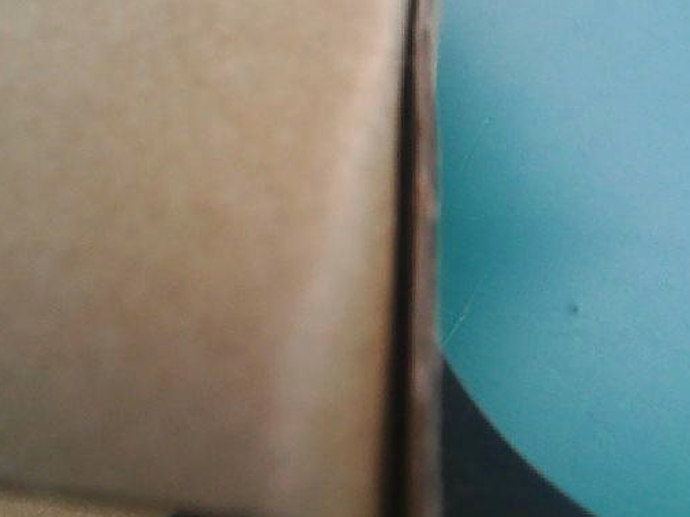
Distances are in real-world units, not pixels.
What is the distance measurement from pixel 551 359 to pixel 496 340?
0.019m

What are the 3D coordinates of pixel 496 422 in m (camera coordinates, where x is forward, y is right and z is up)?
(0.230, 0.051, -0.055)

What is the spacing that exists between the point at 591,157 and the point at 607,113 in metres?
0.014

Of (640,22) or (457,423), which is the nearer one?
(457,423)

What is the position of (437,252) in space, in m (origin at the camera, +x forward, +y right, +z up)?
(0.221, 0.031, 0.002)

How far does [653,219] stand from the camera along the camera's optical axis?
20.8 cm

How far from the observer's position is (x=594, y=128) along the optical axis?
0.674ft

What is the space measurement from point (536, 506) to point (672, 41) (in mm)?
174

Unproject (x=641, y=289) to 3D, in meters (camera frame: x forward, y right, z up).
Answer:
(0.213, 0.095, -0.010)

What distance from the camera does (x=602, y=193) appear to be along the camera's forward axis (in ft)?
0.686

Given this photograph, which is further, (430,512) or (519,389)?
(519,389)

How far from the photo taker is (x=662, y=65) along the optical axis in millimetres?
198

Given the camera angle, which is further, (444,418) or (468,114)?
(468,114)

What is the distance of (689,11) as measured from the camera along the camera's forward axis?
19.4cm

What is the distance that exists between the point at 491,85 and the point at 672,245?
0.076m

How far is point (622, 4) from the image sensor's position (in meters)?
0.196

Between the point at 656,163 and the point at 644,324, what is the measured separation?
0.169 feet

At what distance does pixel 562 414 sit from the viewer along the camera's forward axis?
0.225m

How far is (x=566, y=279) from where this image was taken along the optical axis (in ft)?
0.710

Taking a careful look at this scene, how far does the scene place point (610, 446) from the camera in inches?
8.86
